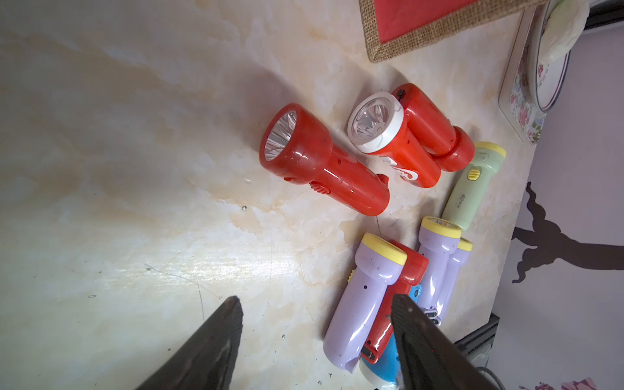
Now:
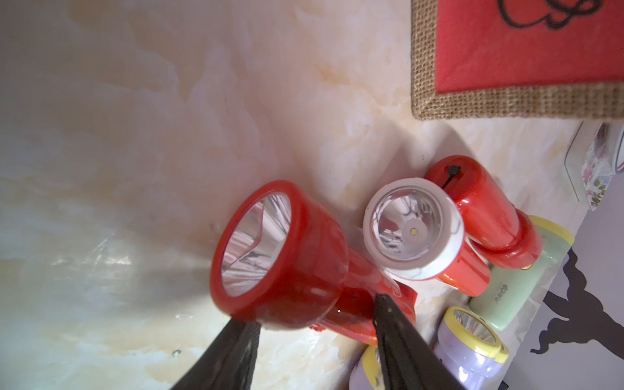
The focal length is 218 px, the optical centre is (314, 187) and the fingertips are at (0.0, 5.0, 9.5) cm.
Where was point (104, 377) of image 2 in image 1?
[208, 214]
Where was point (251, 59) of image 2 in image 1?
[273, 24]
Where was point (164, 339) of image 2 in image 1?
[237, 196]
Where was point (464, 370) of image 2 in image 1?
[437, 254]
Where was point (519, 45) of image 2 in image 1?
[416, 3]
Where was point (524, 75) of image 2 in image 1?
[422, 20]
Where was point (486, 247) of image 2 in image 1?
[435, 154]
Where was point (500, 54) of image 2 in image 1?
[409, 10]
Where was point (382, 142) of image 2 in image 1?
[352, 78]
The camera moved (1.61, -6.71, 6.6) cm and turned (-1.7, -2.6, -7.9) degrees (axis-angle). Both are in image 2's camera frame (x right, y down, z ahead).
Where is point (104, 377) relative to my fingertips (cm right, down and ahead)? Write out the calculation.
Same point in image 1: (208, 214)
Lens distortion: small
Without the rotation = (208, 214) rotated by (1.7, 2.6, 7.9) degrees = (218, 193)
Parallax in y = 193 - 377 = -184 px
Pixels from centre = 193 - 187 = 6 px
Depth = (focal length × move down - pixels from centre × move ahead) / parallax = (218 × (-6.71) - 6 × 6.6) / (-184) = (-1462.78 - 39.6) / (-184) = -1502.38 / (-184) = 8.2 cm
Right of the camera ≈ -7.9 cm
Down from the camera ≈ 6.7 cm
From the fingertips = (right, down, depth) - fingertips = (-7.9, 6.7, 8.2) - (0.0, 5.0, 9.5) = (-7.9, 1.7, -1.3) cm
Is that point where the fingertips would close? no
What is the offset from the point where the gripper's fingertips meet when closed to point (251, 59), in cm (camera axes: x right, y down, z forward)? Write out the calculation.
Same point in image 1: (273, 24)
Lens distortion: small, but non-square pixels can throw off triangulation
Estimated depth ≈ 8.0 cm
Right of the camera ≈ -2.3 cm
Down from the camera ≈ -4.4 cm
From the fingertips = (right, down, depth) - fingertips = (-2.3, -4.4, 8.0) - (0.0, 5.0, 9.5) = (-2.3, -9.4, -1.5) cm
Is that point where the fingertips would close? no
